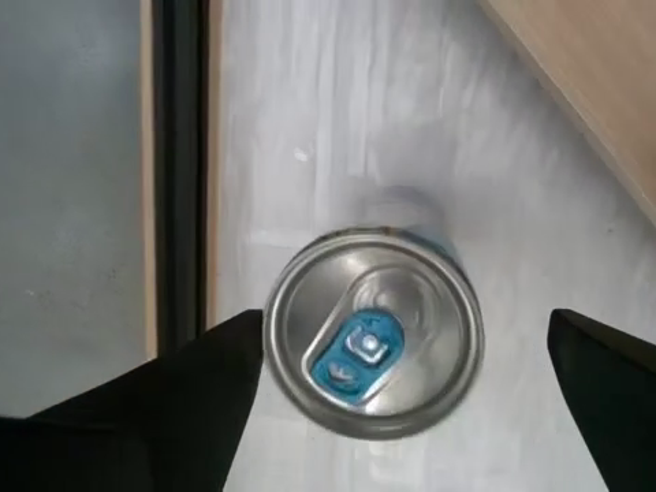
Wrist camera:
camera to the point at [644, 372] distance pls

3 in

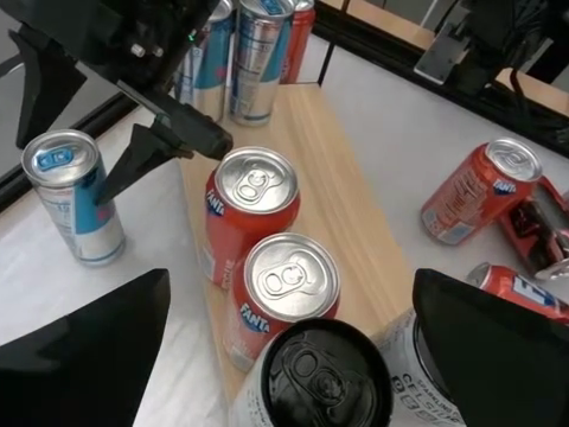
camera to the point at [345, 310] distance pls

13 in

